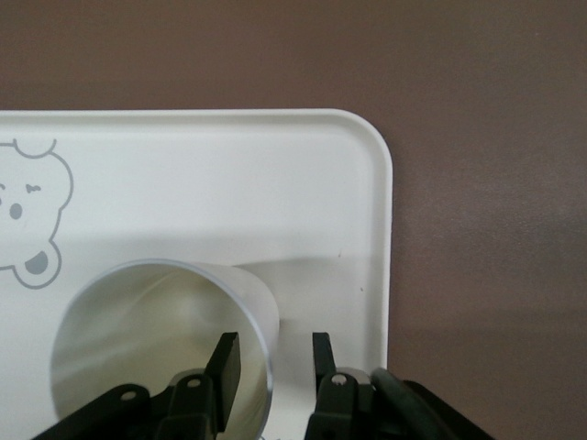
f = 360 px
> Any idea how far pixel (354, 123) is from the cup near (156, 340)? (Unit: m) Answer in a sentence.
The direct distance between pixel (354, 123) and the cup near (156, 340) works out to 0.148m.
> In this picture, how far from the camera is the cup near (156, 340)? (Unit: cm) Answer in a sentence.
The cup near (156, 340) sits 17.2cm from the camera.
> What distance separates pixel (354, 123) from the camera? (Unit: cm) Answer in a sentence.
From the lens, pixel (354, 123) is about 18.5cm away.
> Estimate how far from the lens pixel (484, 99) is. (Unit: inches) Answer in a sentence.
The camera sees pixel (484, 99) at a depth of 7.5in.
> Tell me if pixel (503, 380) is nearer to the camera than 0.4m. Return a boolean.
True
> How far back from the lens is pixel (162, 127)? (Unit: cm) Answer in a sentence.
The range from the camera to pixel (162, 127) is 20.5cm.
